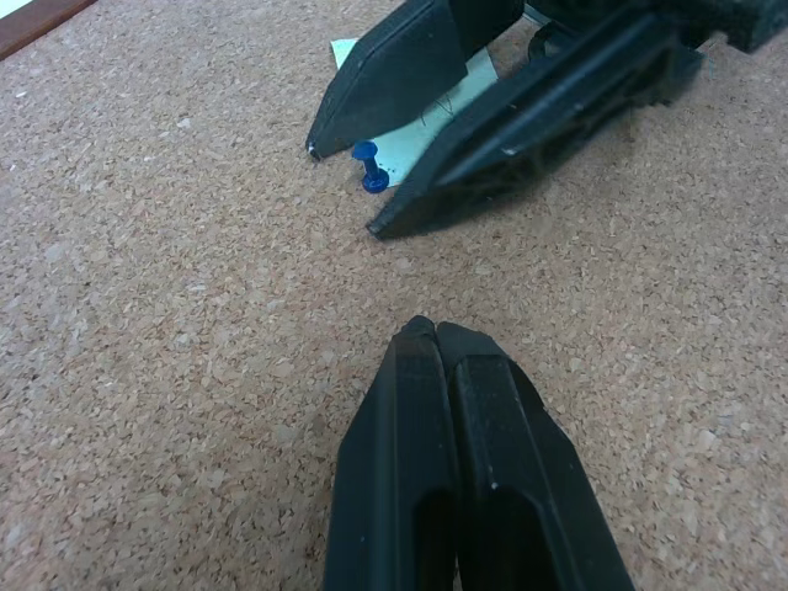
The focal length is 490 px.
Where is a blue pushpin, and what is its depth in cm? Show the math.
Position in the image: (376, 179)
Opposite edges: (362, 142), (379, 191)
Size in the image = sqrt((379 - 362)^2 + (191 - 142)^2) = 52 px
Actual size: about 1.4 cm
Distance = focal length * actual size / size in the image = 490 * 1.4 / 52 = 13.2 cm
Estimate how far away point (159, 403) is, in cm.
10.0
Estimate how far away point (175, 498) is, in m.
0.090
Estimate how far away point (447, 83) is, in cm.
13.9
